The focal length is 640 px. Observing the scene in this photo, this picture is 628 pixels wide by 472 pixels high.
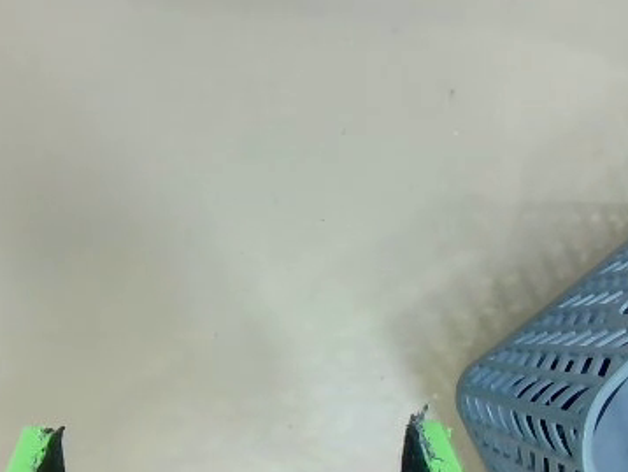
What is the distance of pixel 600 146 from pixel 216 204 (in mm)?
222

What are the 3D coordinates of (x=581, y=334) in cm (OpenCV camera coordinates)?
(11.4, 4.0, 25.0)

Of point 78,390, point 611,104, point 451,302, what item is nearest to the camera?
point 78,390

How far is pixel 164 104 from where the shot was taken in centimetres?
29.1

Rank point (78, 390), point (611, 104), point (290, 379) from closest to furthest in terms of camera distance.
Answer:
point (78, 390)
point (290, 379)
point (611, 104)

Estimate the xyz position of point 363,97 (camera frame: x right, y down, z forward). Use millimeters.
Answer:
(26, -69, 313)

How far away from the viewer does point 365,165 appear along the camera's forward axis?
31.0cm

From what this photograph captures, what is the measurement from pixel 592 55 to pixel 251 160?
217mm

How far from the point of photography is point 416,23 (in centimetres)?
32.4

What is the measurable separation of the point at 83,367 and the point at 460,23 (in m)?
0.263

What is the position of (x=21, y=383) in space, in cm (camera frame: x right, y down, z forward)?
(-13.4, 6.8, 26.5)

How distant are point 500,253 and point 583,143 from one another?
0.087m

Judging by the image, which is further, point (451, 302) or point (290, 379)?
point (451, 302)

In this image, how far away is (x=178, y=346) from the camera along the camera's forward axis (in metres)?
0.283

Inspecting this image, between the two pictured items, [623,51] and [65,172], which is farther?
[623,51]

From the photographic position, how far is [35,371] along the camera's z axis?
0.267 meters

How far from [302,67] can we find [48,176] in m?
0.134

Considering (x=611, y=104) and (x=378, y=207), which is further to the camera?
(x=611, y=104)

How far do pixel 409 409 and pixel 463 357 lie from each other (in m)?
0.039

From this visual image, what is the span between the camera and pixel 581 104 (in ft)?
1.123

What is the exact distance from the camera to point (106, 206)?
0.923 ft

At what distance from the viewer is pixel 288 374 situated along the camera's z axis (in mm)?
292

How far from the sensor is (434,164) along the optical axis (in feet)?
1.043
